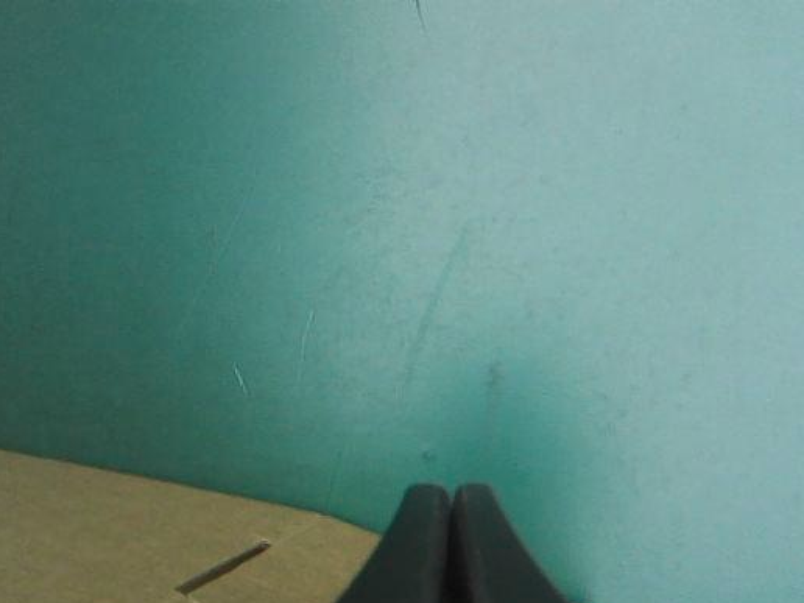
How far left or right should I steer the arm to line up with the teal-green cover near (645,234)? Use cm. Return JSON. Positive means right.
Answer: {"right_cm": 7.2}
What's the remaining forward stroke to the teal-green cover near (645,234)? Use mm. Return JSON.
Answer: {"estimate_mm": 169}
